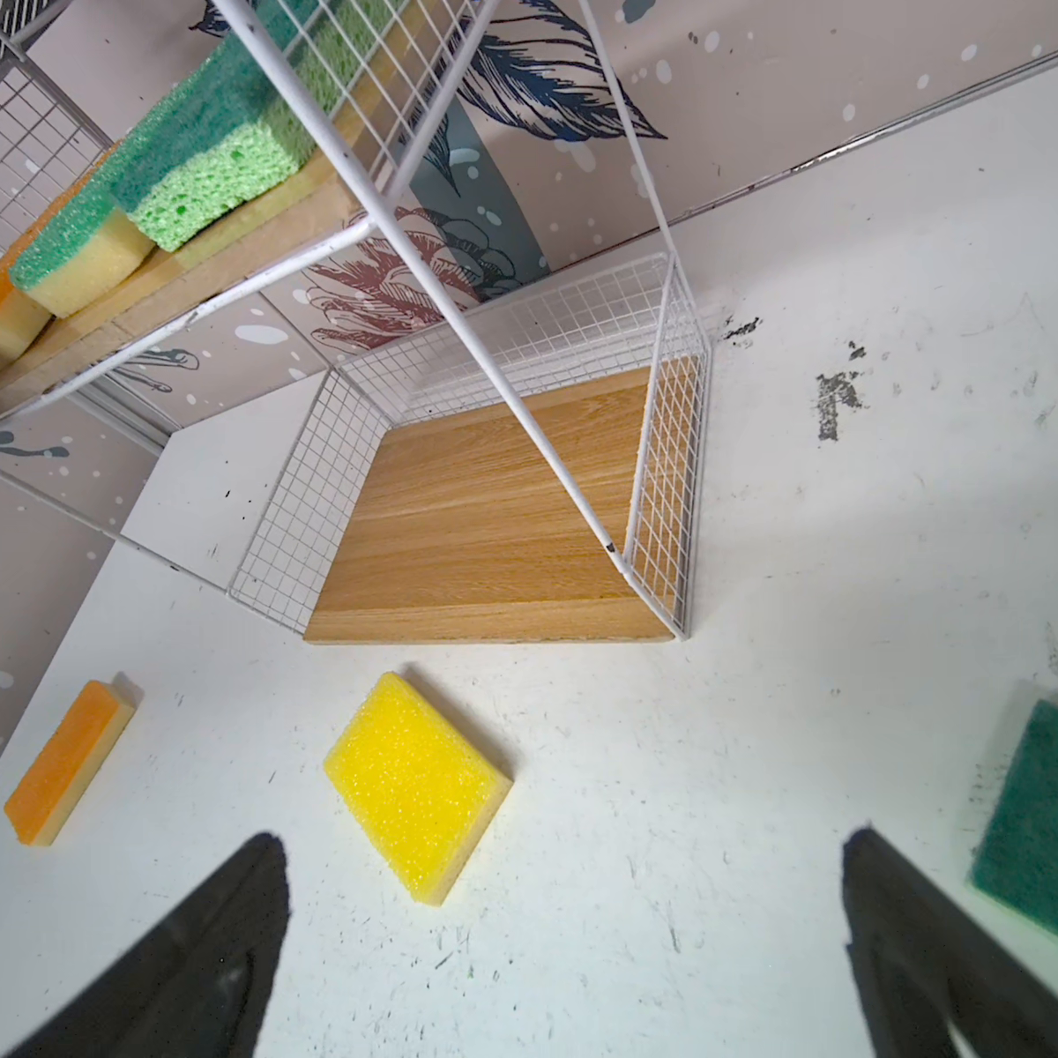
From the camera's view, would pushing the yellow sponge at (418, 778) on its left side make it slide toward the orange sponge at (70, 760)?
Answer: no
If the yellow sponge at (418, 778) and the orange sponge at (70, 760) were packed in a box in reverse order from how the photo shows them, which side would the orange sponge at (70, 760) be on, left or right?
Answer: right
